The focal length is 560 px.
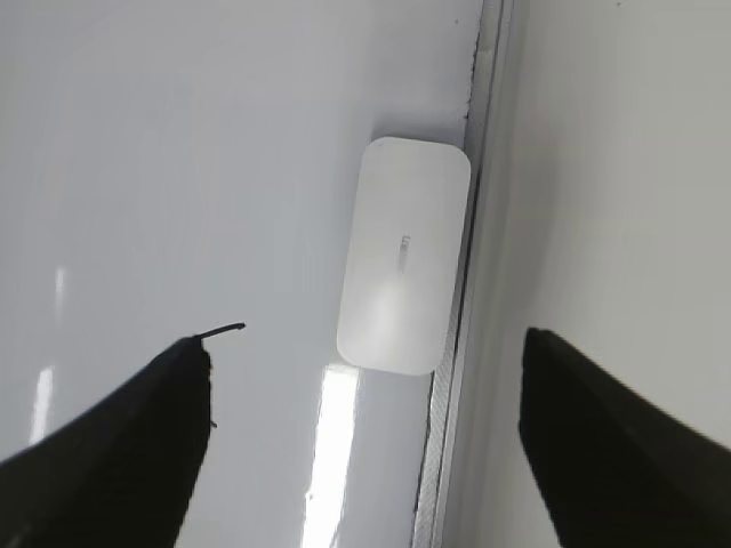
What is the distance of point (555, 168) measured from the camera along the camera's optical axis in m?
0.344

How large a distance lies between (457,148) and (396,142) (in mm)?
37

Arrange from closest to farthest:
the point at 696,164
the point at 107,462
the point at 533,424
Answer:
the point at 107,462 → the point at 533,424 → the point at 696,164

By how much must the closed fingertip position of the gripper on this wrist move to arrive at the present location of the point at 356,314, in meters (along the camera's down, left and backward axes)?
(0.013, 0.006, -0.225)

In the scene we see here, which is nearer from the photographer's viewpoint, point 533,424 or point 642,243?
point 533,424

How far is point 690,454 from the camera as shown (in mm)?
75

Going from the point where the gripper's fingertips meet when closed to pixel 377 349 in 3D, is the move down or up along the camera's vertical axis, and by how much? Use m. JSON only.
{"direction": "down", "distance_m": 0.034}

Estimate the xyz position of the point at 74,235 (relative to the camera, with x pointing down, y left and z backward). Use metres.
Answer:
(-0.011, 0.188, -0.363)

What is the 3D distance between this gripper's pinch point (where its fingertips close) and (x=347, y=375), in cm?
23.0

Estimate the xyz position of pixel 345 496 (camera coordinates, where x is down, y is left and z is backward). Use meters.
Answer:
(0.149, 0.014, -0.345)

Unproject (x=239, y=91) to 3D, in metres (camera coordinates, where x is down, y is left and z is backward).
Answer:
(-0.102, 0.081, -0.355)

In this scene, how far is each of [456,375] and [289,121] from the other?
189 mm

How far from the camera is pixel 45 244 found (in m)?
0.364

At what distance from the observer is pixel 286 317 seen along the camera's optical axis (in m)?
0.351

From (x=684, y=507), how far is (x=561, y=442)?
36 mm

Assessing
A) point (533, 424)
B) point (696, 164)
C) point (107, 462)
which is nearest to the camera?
point (107, 462)

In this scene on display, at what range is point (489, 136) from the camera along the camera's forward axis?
0.346 metres

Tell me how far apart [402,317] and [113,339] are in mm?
185

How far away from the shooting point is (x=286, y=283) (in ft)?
1.152

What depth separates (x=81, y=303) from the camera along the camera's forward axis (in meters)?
0.362

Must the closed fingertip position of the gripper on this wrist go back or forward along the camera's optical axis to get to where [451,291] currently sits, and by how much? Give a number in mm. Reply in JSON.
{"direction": "forward", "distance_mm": 221}

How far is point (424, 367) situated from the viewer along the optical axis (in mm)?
342

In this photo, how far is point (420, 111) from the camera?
13.60 inches

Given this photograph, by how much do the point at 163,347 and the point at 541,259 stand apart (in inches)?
9.57

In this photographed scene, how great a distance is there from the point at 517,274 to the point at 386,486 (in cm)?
15.2

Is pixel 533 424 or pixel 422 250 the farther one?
pixel 422 250

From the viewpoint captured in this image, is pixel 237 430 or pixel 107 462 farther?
pixel 237 430
